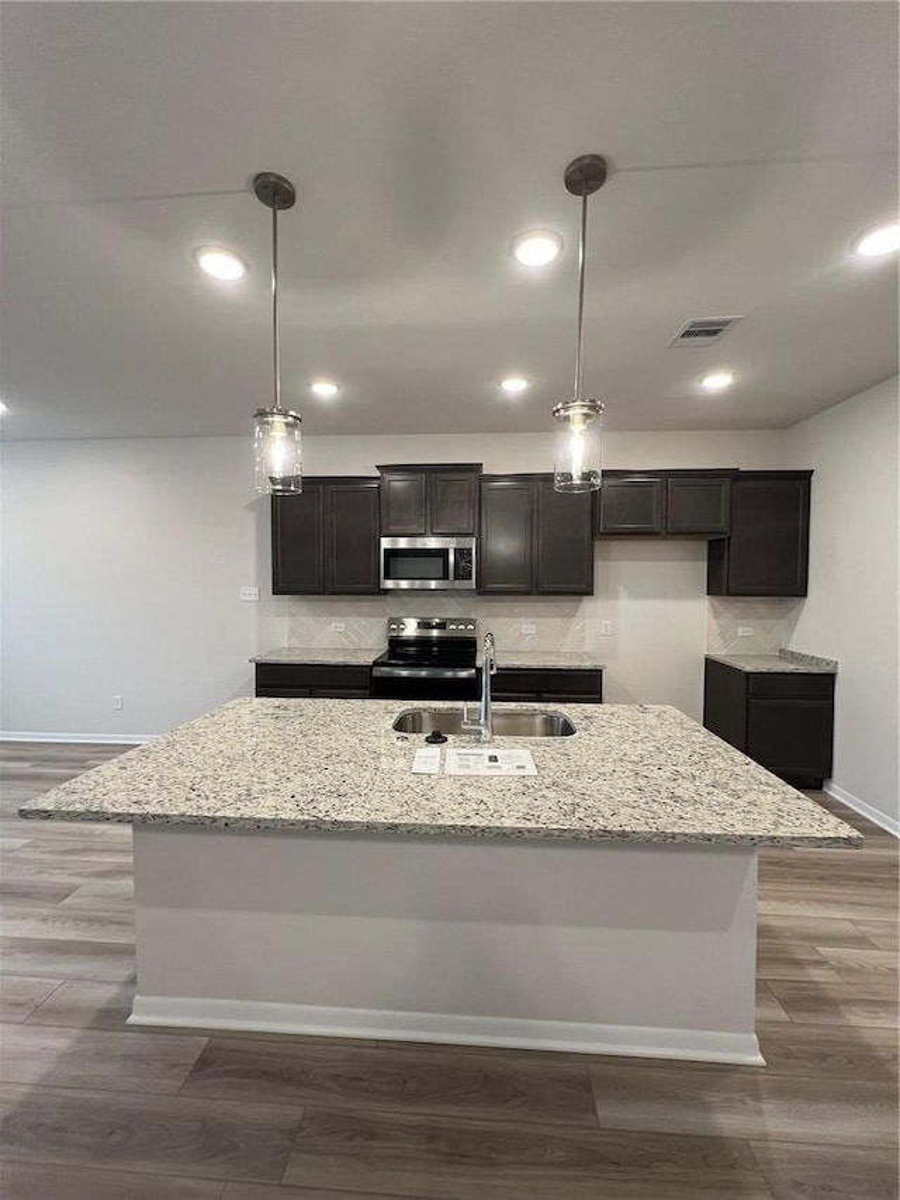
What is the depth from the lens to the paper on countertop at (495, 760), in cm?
167.1
